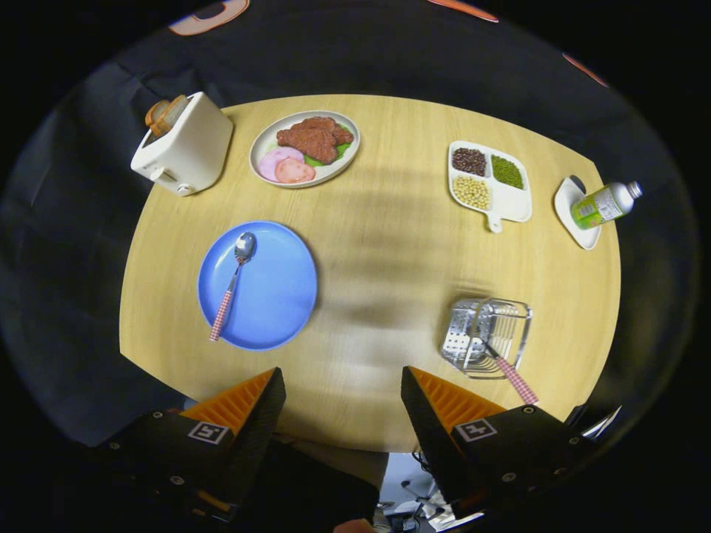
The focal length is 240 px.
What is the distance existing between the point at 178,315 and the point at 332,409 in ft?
1.111

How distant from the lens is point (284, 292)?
342mm

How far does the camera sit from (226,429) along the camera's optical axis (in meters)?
0.061

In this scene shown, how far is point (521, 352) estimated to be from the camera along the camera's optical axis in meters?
0.213

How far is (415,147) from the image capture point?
0.376 meters

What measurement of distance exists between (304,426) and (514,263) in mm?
447

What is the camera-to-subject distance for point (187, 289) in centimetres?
37.0

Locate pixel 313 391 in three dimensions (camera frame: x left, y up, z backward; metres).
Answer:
(0.061, -0.216, -0.318)

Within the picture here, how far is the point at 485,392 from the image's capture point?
11.26 inches

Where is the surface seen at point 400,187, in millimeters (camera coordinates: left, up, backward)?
(-71, 143, -361)

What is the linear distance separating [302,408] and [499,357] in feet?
0.982

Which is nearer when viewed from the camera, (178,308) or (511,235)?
(511,235)

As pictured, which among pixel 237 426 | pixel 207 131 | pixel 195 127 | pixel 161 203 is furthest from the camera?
pixel 161 203

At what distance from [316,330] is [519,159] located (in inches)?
20.38

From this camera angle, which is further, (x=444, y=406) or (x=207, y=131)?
(x=207, y=131)

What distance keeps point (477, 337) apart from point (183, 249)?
0.535m

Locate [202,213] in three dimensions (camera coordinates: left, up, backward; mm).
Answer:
(295, 123, -396)

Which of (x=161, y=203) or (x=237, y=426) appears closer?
(x=237, y=426)

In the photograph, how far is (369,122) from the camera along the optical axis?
40.1 centimetres

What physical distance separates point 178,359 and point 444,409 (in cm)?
49.0

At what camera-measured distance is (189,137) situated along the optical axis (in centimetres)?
28.0

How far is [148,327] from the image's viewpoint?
369 mm

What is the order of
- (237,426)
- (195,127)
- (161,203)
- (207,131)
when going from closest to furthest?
1. (237,426)
2. (195,127)
3. (207,131)
4. (161,203)
